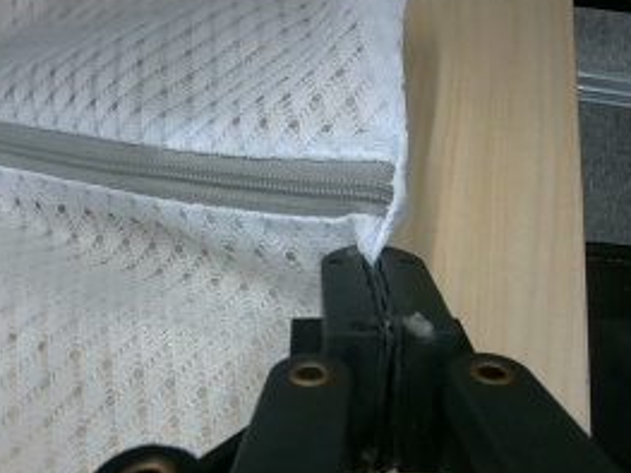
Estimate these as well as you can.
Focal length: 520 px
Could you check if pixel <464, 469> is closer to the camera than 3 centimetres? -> Nope
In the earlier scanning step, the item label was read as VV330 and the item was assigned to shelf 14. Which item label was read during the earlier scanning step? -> VV330
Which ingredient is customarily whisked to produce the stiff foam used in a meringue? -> Egg whites.
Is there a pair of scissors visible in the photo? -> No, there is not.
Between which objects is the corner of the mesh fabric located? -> Between the black gripper jaws.
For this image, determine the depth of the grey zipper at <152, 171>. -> 13.0 centimetres
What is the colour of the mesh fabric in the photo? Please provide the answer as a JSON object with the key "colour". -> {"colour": "white"}
